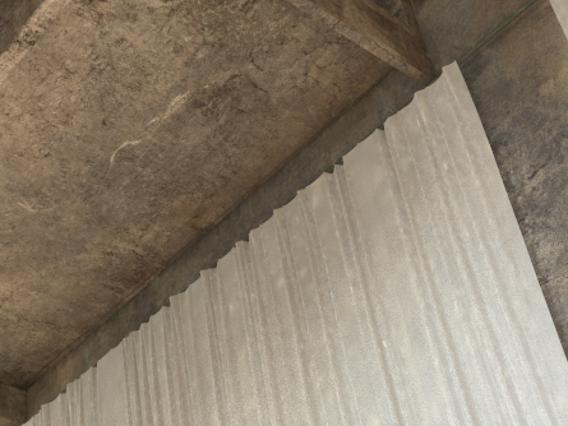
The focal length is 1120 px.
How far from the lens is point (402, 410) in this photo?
965 cm

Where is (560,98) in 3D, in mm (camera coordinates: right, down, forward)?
(2293, -934, 9883)

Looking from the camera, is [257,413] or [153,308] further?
[153,308]

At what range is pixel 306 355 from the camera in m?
10.8

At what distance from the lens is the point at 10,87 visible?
36.0 ft

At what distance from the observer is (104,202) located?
12.4 metres

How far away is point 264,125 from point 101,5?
2.34m

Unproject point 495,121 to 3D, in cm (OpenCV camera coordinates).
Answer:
(185, -79, 1034)

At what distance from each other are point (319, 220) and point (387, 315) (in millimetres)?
1571

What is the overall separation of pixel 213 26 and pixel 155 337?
3.83 meters

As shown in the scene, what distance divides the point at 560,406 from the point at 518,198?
6.63 feet

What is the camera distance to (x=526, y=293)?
914 centimetres

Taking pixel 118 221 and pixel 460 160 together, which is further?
pixel 118 221

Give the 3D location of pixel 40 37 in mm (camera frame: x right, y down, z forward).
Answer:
(-2297, -1654, 10581)

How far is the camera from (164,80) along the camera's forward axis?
11.3 meters

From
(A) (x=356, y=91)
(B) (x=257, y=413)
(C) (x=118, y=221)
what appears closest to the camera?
(B) (x=257, y=413)

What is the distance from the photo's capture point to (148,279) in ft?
44.6

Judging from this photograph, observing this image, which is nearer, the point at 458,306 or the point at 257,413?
the point at 458,306

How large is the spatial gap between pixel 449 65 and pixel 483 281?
7.56ft

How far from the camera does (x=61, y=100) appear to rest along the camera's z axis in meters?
11.2

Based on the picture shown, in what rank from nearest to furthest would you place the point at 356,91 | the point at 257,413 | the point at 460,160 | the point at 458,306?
the point at 458,306
the point at 460,160
the point at 257,413
the point at 356,91

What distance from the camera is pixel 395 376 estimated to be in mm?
9858

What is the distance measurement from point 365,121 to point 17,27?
3.72 metres
